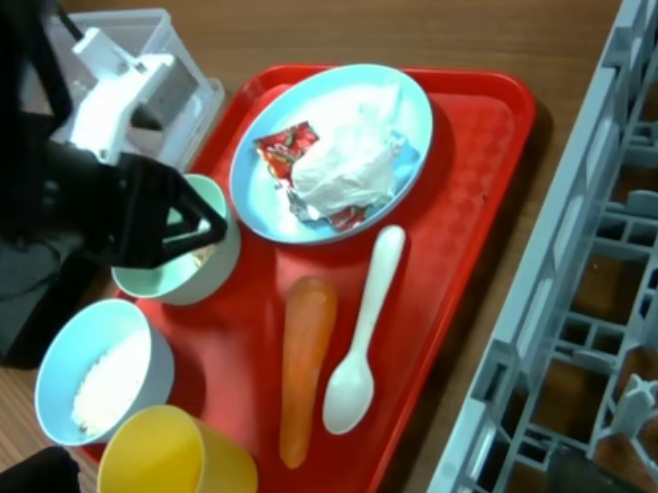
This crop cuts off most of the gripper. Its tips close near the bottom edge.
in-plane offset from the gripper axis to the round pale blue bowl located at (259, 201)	left: 1.8 inches, then down: 2.1 inches
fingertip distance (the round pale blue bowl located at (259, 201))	15.1 inches
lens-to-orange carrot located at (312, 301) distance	14.2 inches
